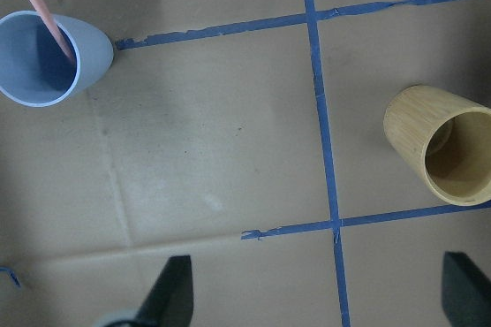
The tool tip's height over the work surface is 29.6cm.
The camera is 43.9cm above the work surface.
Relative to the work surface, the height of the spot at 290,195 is 0.0cm.
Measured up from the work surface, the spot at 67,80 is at 2.5cm.
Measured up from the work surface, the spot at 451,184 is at 9.7cm.
